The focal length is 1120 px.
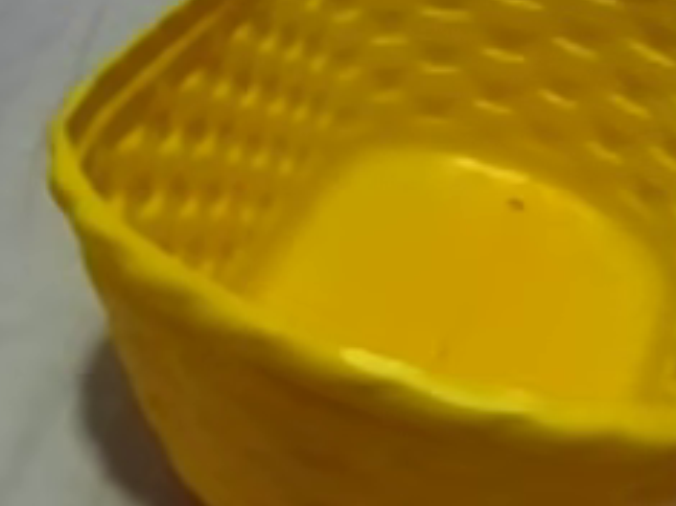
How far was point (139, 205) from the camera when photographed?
0.295 meters

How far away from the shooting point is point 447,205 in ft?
1.337

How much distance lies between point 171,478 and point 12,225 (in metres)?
0.119

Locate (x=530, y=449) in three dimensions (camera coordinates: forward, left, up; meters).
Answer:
(0.210, -0.037, -0.038)

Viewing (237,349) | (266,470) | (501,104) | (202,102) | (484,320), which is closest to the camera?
(237,349)

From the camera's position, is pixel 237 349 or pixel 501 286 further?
pixel 501 286

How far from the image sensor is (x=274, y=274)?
0.370 metres

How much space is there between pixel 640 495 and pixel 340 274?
17.0cm

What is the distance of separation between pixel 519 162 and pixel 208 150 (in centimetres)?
14.2

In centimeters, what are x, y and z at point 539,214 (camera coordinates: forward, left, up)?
(41.3, -7.5, 1.5)

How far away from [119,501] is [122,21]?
245 mm

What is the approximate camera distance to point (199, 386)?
0.790 ft

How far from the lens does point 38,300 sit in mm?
356

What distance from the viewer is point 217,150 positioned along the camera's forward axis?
0.332 m

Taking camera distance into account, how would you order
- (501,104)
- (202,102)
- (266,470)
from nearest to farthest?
(266,470)
(202,102)
(501,104)

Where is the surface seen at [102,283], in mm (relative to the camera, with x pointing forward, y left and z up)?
(245, 52, -6)

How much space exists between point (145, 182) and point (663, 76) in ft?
0.620

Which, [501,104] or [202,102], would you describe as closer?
[202,102]

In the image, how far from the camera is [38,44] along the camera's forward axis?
460 millimetres

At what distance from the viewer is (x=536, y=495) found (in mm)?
223

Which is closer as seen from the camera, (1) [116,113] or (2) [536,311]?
(1) [116,113]

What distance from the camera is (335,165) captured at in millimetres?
406
